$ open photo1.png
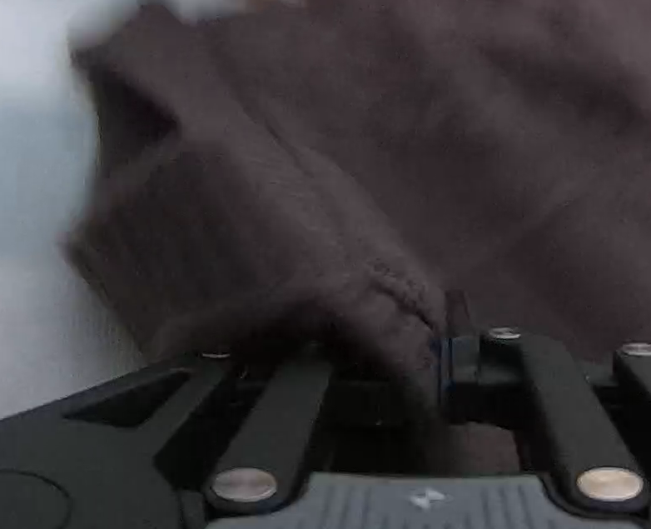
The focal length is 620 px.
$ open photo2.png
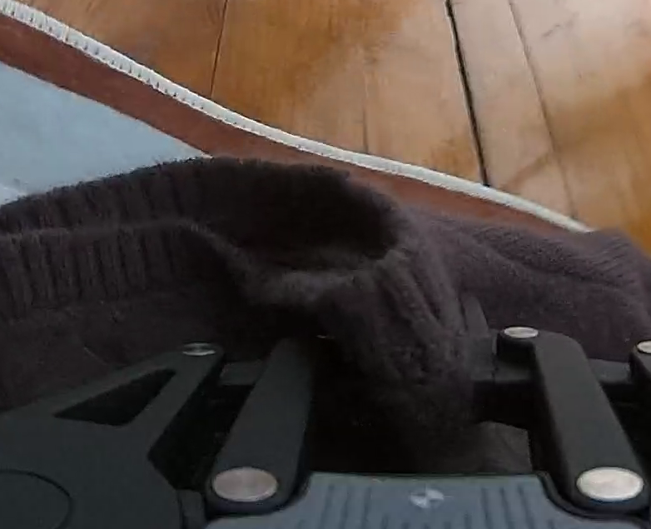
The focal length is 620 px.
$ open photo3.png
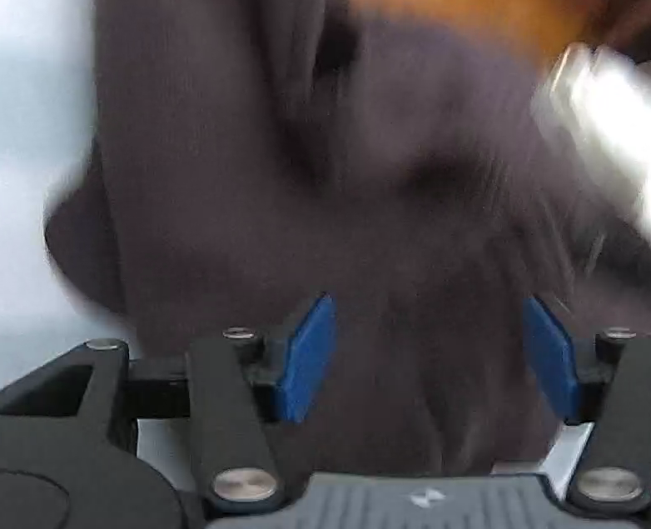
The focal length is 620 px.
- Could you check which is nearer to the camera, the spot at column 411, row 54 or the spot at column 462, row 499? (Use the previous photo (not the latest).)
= spot at column 462, row 499
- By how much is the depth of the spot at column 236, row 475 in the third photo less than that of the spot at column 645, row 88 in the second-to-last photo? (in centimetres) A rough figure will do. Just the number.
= 39
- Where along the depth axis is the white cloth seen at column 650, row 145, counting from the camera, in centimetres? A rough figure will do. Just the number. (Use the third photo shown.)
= 69
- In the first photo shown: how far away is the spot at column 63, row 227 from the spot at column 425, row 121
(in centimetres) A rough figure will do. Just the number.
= 12
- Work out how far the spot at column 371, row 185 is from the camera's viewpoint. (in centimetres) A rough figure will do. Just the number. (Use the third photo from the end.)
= 19
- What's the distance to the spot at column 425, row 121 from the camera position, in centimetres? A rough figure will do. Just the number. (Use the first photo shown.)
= 19
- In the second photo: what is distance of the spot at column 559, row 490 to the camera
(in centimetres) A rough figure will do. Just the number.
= 7
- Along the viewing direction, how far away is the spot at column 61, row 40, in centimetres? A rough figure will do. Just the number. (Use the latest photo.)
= 29
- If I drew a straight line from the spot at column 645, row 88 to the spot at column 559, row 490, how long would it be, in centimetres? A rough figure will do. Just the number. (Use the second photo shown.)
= 49
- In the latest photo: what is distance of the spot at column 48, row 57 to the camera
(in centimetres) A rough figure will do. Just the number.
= 28
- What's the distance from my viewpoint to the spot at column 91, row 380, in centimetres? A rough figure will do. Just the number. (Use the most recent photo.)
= 9
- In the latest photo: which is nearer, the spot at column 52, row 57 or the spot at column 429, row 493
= spot at column 429, row 493
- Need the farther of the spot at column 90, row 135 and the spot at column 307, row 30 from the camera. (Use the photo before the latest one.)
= spot at column 307, row 30
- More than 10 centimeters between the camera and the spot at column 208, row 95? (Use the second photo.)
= Yes.
